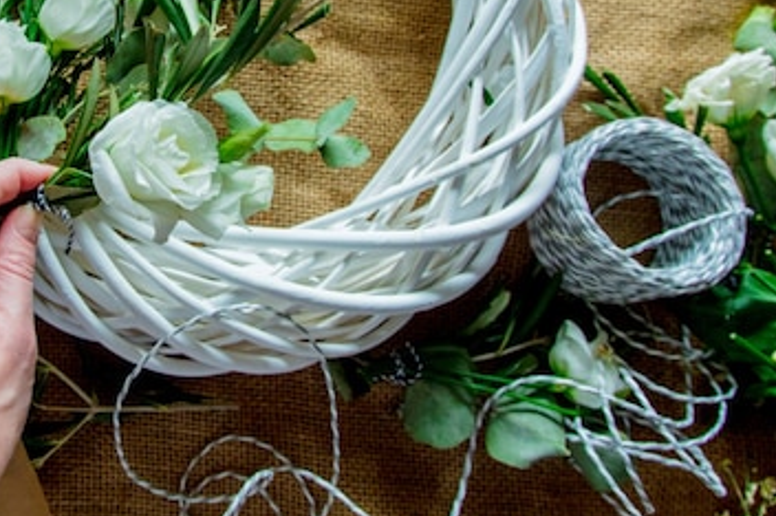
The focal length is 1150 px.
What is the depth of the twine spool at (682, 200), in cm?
80.1
